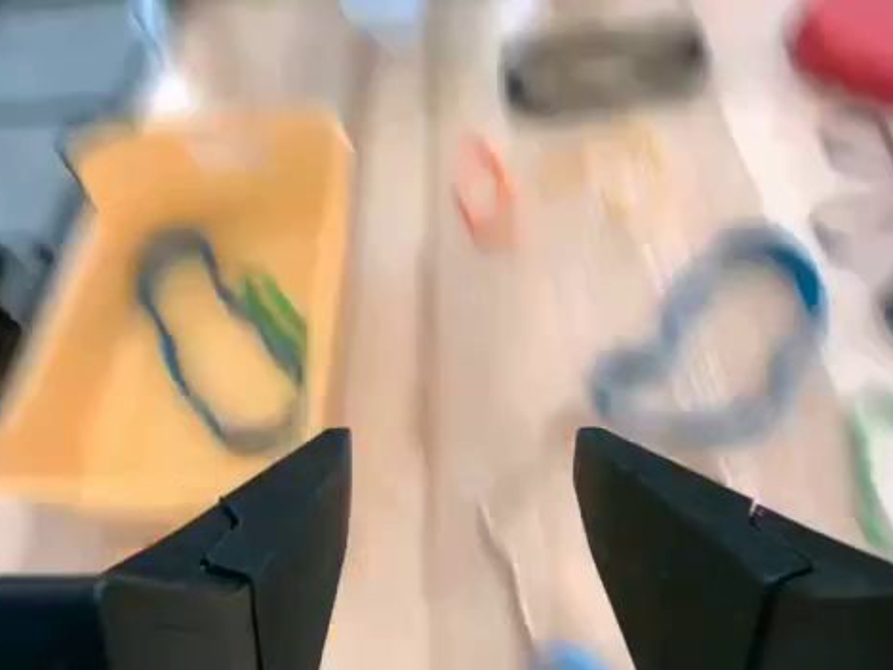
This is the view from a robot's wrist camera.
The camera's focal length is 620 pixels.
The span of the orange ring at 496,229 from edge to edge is 3.5 centimetres.
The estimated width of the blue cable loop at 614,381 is 7.6 centimetres.
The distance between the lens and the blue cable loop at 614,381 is 29.5 centimetres.
